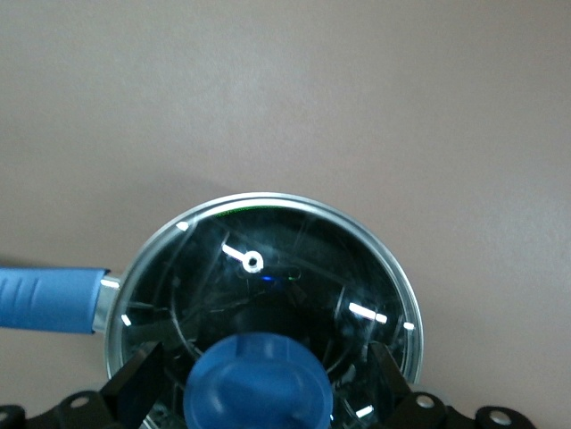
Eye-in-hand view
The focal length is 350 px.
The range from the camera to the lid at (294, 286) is 17.7 cm.
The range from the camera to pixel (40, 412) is 27.1 cm.
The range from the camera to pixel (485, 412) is 9.8 cm.
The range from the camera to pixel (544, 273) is 27.0 cm.
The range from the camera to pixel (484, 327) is 27.4 cm.
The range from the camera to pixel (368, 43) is 24.8 cm.
